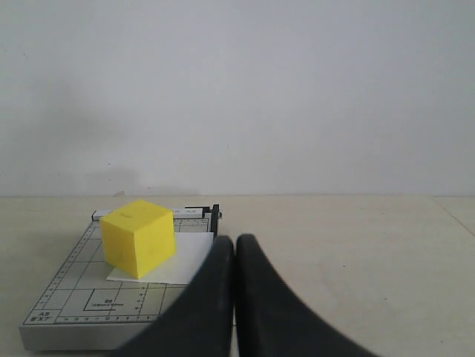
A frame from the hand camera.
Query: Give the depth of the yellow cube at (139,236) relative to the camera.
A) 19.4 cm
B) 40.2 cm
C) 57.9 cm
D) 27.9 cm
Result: B)
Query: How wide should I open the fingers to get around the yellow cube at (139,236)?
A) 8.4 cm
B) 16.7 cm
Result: A)
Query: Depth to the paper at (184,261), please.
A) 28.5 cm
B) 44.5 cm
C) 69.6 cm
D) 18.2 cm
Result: B)
